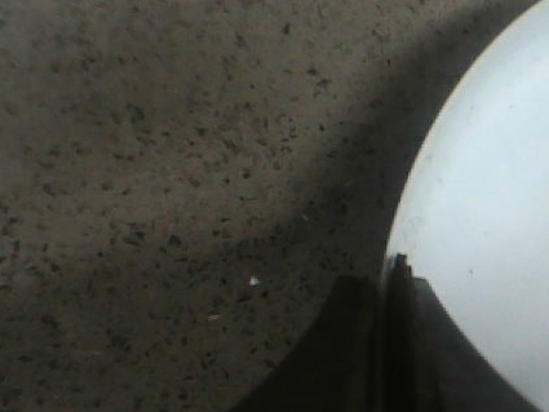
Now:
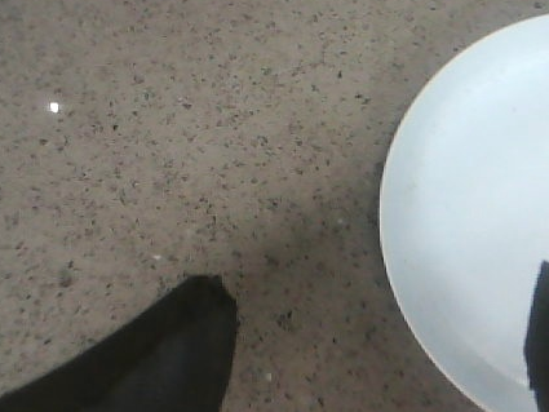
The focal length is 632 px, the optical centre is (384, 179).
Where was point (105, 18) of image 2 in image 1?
out of view
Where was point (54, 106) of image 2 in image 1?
out of view
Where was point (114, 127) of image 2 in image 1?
out of view
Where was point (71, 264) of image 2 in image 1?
out of view
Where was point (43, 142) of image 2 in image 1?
out of view
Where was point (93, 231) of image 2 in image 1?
out of view
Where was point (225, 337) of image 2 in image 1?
on the gripper
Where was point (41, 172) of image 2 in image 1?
out of view
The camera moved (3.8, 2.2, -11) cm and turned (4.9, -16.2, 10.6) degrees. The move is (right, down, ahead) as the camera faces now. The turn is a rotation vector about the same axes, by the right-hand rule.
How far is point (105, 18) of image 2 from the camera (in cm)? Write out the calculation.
Same point in image 1: out of view, so can't triangulate
Depth by eye ≈ 30.0 cm
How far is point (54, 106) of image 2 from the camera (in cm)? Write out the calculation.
Same point in image 1: out of view, so can't triangulate
Depth by eye ≈ 28.7 cm
